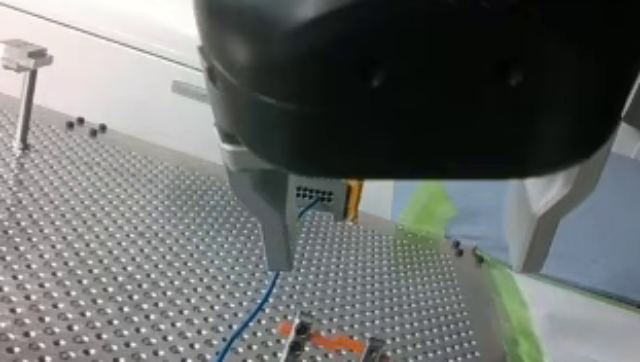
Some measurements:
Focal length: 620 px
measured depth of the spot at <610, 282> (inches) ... 35
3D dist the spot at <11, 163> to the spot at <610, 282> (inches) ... 31
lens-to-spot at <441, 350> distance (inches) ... 22
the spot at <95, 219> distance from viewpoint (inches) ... 24
